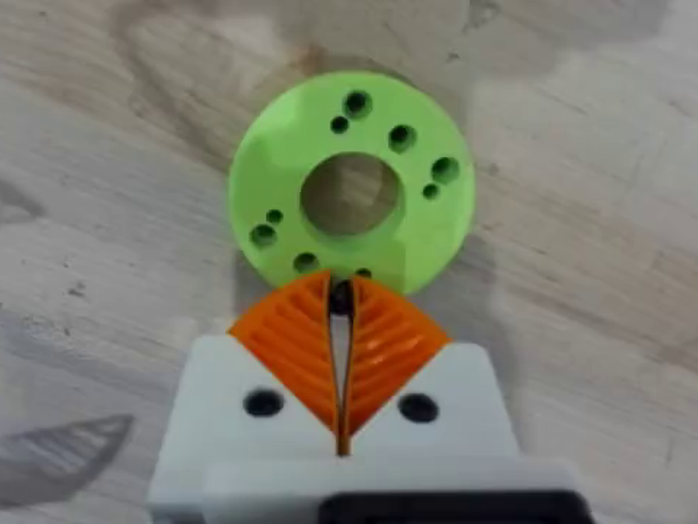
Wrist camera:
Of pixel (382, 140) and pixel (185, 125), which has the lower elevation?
pixel (185, 125)
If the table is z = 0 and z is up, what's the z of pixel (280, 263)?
2.0 centimetres
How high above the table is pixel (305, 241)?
2.1 centimetres
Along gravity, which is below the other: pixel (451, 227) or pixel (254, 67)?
pixel (254, 67)
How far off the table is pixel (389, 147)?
3.6 centimetres
